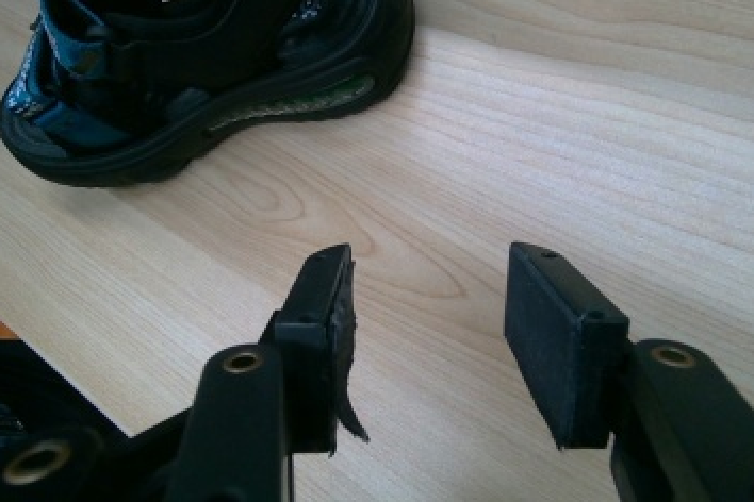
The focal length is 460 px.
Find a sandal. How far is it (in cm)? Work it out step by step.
Pixel: (150, 75)
Opposite edges: (7, 89), (392, 89)
Size in pixels = 392 − 7 = 385 px
Real size ≈ 14.7 cm
Distance = focal length × real size / size in pixels = 460 × 14.7 / 385 = 17.6 cm
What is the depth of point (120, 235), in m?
0.22
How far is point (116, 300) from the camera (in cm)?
21.4
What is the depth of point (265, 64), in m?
0.18
